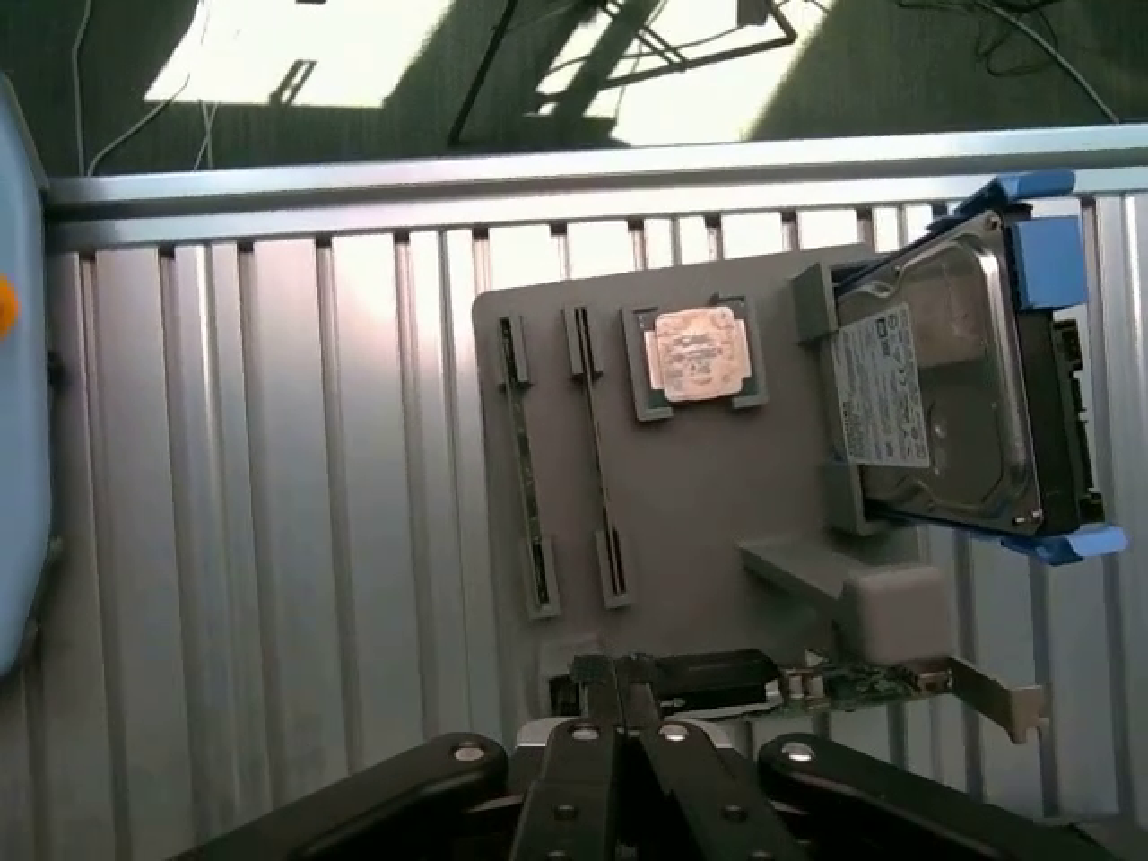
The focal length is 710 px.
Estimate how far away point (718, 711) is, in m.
0.28
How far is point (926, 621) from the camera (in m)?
0.22
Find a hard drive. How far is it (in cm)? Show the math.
Position in the image: (958, 386)
Opposite edges: (936, 236), (977, 527)
Apparent size = √((977 − 936)² + (527 − 236)²) = 294 px
Physical size ≈ 10.1 cm
Distance from the camera = focal length × physical size / apparent size = 710 × 10.1 / 294 = 24.4 cm
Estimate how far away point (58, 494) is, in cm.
35.5
